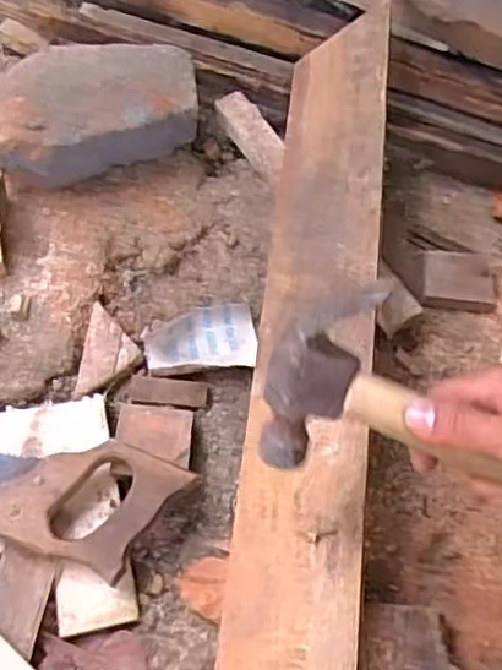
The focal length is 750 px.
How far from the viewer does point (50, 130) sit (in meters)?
0.655

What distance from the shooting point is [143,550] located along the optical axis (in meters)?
0.590

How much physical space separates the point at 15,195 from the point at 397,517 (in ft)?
1.464

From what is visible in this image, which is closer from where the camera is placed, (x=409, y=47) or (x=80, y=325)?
(x=80, y=325)

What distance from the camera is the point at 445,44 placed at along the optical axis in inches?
30.88

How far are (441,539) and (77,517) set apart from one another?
276 millimetres

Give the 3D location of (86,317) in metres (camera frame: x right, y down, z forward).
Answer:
(-0.147, -0.016, 0.664)

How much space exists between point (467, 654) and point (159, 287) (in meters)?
0.383

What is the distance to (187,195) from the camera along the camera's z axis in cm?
72.5

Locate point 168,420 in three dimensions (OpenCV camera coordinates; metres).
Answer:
(-0.068, 0.069, 0.619)

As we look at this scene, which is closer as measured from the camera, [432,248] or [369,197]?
[369,197]

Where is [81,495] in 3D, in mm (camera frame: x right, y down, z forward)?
(-132, 123, 586)

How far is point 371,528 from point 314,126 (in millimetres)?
345

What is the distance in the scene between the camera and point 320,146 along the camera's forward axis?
0.659 m

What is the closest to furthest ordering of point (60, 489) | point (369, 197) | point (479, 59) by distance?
point (60, 489) → point (369, 197) → point (479, 59)

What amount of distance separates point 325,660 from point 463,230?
424mm

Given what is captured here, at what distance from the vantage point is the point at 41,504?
0.556m

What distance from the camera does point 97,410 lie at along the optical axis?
2.054 feet

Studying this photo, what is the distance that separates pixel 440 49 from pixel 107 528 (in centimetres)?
59.0

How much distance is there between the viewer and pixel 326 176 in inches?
25.38

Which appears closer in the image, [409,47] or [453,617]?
[453,617]

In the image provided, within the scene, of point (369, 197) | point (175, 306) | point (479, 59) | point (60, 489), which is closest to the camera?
point (60, 489)

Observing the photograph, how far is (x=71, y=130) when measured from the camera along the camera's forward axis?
2.169ft
